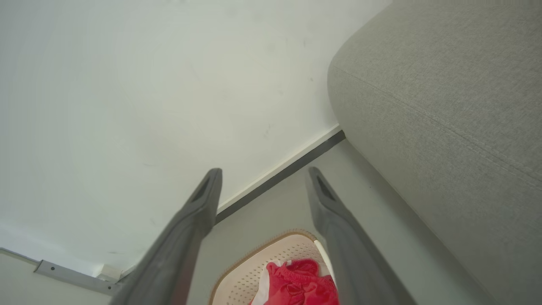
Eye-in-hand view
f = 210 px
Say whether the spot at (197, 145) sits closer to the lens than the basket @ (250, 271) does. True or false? False.
